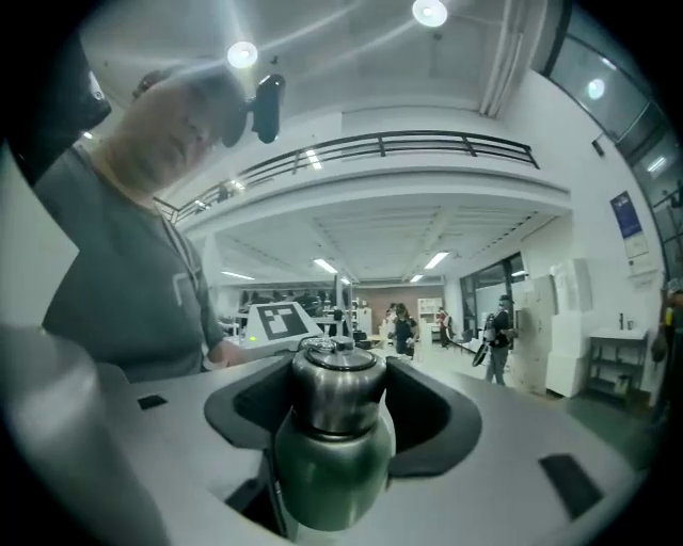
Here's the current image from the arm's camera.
Input: For this image, determine the depth of pixel (332, 209).
(A) 3.8 feet
(B) 2.5 feet
(C) 5.9 feet
Output: C
Input: For this image, determine the depth of pixel (411, 220).
(A) 7.7 feet
(B) 15.7 feet
Output: A
Input: For this image, determine the depth of pixel (284, 233).
(A) 16.3 feet
(B) 9.3 feet
Output: B
Input: For this image, determine the depth of pixel (311, 189).
(A) 20.4 feet
(B) 10.9 feet
(C) 3.1 feet
(D) 5.8 feet
Output: D
Input: For this image, determine the depth of pixel (338, 316).
(A) 1.2 feet
(B) 0.6 feet
(C) 2.4 feet
(D) 4.9 feet
Output: D
Input: For this image, determine the depth of pixel (485, 242).
(A) 9.5 feet
(B) 5.6 feet
Output: A
